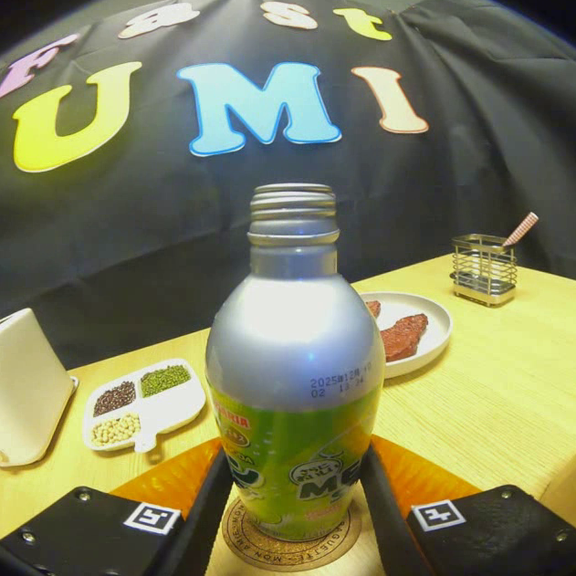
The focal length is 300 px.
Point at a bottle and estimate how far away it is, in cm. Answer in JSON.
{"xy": [294, 373], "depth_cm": 7.9}
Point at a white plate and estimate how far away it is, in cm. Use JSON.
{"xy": [433, 335], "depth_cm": 30.4}
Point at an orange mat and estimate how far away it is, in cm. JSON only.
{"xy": [171, 481], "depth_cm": 9.3}
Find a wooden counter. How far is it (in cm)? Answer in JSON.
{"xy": [526, 373], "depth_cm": 21.7}
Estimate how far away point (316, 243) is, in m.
0.08
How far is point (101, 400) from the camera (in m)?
0.28
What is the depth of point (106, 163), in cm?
37.3
